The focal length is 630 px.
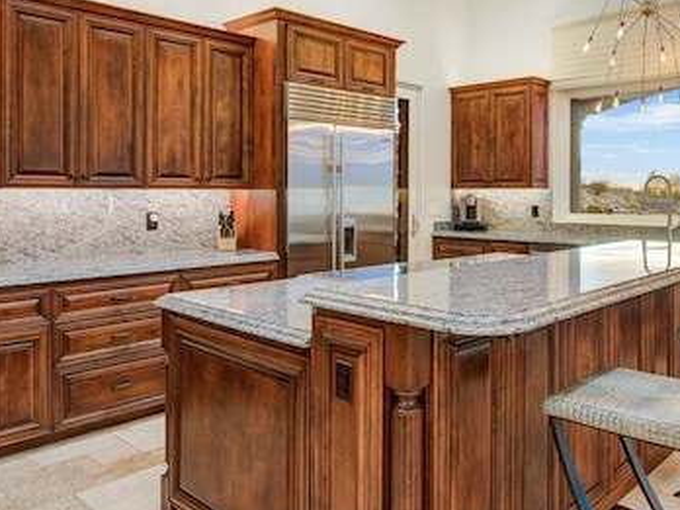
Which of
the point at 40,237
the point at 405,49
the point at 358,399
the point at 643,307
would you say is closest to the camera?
the point at 358,399

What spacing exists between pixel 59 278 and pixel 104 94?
120 cm

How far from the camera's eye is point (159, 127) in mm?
4338

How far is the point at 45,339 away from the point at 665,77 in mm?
5256

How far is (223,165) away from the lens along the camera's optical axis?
4.68 meters

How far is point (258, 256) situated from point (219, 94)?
1.22 m

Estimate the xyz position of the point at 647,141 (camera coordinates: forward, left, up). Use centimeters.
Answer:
(563, -296, 108)

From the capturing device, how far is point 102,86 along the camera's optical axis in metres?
4.07

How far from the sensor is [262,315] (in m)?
2.28

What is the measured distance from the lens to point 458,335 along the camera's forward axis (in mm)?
1704

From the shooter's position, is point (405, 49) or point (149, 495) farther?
point (405, 49)

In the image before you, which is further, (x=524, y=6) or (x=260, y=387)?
(x=524, y=6)

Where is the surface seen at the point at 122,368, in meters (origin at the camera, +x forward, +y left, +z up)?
(3.95, 1.23, -0.64)

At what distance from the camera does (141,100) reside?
424 cm

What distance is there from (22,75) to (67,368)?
1.66 metres

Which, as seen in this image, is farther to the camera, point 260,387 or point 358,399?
point 260,387

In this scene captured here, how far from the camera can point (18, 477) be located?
339 centimetres

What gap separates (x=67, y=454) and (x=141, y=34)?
2.53 metres

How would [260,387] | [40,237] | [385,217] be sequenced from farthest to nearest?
[385,217], [40,237], [260,387]

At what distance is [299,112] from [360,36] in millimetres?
921

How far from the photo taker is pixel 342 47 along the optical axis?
4.83 m

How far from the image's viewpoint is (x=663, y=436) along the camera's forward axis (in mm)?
1675

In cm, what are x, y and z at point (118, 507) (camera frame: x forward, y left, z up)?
(302, 94, -108)
